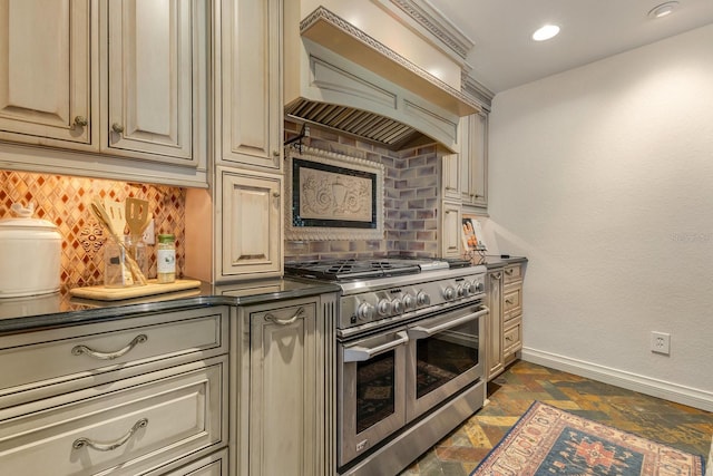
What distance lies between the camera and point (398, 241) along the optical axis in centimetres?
273

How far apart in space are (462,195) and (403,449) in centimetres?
213

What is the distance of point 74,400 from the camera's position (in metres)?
0.86

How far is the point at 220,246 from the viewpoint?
1.35 m

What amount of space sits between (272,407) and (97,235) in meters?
1.01

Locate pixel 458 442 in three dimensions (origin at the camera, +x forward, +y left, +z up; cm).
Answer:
(189, -61, -121)

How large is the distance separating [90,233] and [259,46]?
108 centimetres

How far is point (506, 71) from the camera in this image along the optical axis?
288cm

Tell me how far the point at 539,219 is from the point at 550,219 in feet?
0.30

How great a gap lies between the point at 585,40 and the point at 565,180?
108 centimetres

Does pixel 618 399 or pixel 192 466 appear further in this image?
pixel 618 399

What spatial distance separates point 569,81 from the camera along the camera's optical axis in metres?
2.83

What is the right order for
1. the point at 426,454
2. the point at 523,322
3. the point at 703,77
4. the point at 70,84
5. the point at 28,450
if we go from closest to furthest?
the point at 28,450 < the point at 70,84 < the point at 426,454 < the point at 703,77 < the point at 523,322

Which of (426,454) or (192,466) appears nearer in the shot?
(192,466)

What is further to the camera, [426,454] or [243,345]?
[426,454]

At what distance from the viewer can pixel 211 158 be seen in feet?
4.40

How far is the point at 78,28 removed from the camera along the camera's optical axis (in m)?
1.04

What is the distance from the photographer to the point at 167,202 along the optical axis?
151 cm

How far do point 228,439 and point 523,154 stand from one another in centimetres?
325

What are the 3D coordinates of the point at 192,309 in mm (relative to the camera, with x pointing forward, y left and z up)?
(1062, 548, -238)

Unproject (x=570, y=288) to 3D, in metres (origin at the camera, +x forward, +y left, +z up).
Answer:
(2.84, -1.91, -0.45)

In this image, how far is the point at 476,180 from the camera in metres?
3.14

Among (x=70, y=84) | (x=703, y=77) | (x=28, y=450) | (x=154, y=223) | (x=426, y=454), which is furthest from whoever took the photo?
(x=703, y=77)
